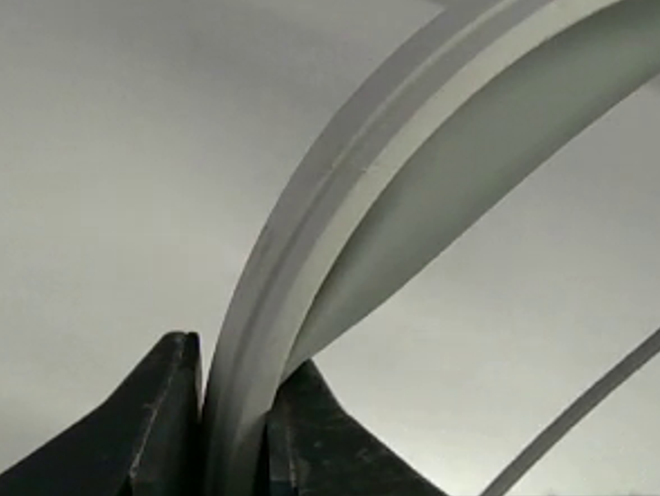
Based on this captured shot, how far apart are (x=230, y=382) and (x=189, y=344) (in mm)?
28

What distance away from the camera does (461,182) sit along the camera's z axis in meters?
0.13

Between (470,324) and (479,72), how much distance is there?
353 mm

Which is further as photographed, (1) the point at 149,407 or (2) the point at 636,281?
(2) the point at 636,281

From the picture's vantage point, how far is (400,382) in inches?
17.03

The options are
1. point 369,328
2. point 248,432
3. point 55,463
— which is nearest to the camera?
point 55,463

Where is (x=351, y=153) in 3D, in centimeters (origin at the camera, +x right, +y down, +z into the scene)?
(0.3, -1.2, 11.5)

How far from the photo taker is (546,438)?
447 millimetres

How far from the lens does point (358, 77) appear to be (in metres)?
0.50

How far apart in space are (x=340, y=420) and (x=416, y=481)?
1.9 centimetres

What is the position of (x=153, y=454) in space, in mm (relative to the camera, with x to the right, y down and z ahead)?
(-19, 22, 93)

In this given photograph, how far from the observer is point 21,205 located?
1.322 feet

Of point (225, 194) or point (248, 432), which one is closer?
point (248, 432)

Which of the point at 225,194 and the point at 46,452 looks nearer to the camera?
the point at 46,452

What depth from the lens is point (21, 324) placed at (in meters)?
0.38

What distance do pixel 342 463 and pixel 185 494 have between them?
0.121 feet

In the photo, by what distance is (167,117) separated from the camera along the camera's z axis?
0.45 metres

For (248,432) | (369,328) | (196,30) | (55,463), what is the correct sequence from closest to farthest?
(55,463)
(248,432)
(369,328)
(196,30)

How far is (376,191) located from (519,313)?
37.1cm

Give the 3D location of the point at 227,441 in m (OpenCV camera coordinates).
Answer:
(-0.013, 0.025, 0.113)

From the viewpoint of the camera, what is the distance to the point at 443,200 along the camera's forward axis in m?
0.13

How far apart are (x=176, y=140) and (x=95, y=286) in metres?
0.09

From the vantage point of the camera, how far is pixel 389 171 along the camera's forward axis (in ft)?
0.37
